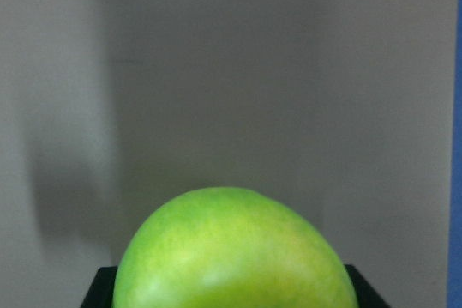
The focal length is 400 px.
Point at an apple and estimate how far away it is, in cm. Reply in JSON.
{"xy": [224, 263], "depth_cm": 11.8}
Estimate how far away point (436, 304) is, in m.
0.190
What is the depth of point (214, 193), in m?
0.141
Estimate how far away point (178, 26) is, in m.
0.155
